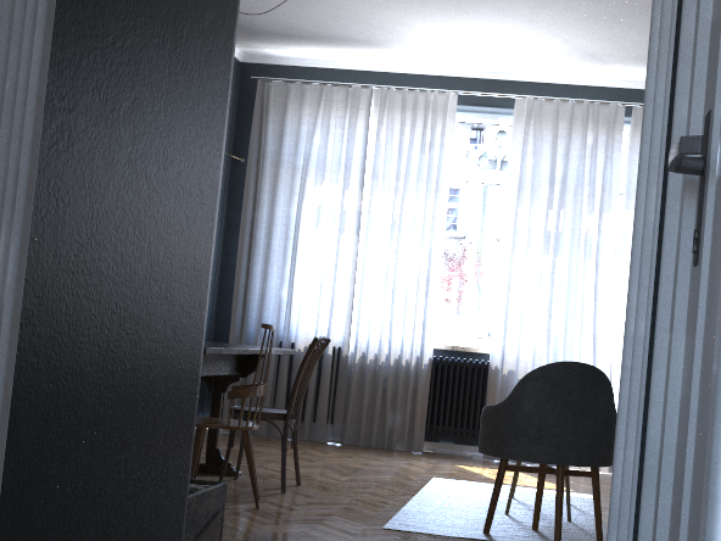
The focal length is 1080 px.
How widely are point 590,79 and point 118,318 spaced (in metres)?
6.57

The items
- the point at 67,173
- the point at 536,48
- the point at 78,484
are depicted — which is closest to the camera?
the point at 67,173

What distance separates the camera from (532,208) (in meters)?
8.11

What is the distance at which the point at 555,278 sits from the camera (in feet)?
26.3

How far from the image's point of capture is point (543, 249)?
8.08m

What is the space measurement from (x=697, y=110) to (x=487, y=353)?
270 inches

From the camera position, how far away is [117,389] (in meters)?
2.38

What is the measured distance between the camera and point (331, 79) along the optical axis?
869 cm

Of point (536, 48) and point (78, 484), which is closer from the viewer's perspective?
point (78, 484)

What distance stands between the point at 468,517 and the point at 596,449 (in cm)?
86

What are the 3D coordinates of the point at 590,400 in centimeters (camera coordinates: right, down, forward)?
(100, 57, 463)

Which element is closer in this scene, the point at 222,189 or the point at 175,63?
the point at 175,63

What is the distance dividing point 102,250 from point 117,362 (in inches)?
10.5

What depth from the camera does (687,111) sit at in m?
1.56

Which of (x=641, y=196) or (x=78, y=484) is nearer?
(x=641, y=196)

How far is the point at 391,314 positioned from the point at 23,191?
6.52 meters

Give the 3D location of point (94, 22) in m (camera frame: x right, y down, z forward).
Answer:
(-0.51, -0.47, 2.13)

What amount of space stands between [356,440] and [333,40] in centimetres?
301

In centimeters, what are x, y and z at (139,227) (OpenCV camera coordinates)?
(-48, -9, 242)

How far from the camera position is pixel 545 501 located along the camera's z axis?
602cm

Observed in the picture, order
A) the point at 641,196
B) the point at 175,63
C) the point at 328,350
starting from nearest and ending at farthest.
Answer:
1. the point at 641,196
2. the point at 175,63
3. the point at 328,350

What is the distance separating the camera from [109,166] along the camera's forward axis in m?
2.24

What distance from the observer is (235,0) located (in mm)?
2938
